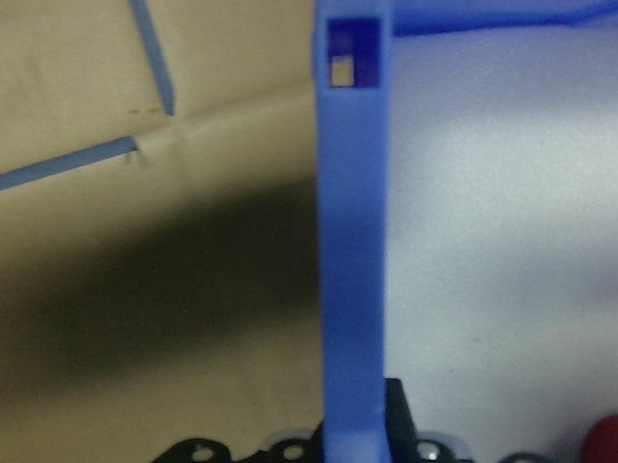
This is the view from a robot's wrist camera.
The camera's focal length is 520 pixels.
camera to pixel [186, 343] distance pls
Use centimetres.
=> Close to 34.4 centimetres.
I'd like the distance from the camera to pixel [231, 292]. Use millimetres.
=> Depth: 340 millimetres.
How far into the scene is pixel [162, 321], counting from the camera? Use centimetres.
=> Its depth is about 34.1 centimetres.
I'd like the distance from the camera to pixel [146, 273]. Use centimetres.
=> 33.6 centimetres from the camera.
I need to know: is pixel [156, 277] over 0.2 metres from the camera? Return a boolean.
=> True
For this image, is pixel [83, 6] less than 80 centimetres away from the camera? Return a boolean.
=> True
